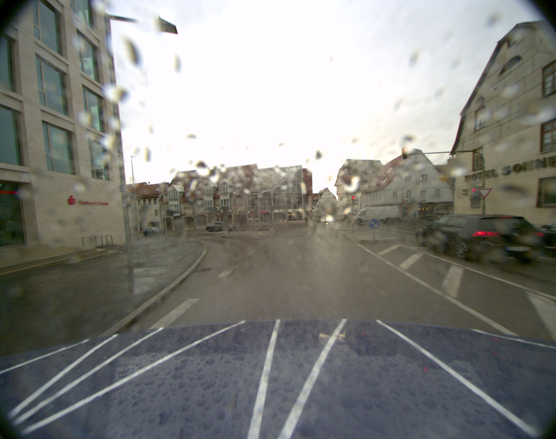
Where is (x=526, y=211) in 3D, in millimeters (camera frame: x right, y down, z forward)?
(14793, -613, 11667)

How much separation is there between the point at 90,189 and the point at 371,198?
4236 cm

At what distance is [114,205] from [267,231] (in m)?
14.0

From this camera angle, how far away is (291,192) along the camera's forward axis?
3786cm

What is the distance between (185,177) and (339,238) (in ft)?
152

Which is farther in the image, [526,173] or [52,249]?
[526,173]

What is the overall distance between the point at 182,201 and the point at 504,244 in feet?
156

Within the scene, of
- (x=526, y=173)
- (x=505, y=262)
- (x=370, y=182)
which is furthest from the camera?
(x=370, y=182)

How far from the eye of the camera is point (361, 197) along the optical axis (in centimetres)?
4743

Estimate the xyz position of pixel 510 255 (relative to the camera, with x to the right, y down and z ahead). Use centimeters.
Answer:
(631, 92, 534)

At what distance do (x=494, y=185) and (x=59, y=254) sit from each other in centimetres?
2605

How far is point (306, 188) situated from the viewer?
41.6 metres

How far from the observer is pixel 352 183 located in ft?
54.2

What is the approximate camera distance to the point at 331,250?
915 centimetres

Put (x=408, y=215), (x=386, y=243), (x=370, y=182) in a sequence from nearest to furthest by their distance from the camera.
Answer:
(x=386, y=243) < (x=408, y=215) < (x=370, y=182)

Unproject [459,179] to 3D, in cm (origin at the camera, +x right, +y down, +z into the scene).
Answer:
(1619, -383, 1755)

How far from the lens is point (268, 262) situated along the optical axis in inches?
298

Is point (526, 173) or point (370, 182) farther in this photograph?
point (370, 182)

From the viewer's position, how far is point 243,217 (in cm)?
5034

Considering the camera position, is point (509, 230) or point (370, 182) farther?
point (370, 182)

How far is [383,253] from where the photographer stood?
25.5ft

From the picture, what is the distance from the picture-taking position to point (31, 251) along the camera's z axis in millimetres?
9616

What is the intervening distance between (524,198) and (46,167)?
28.5 metres
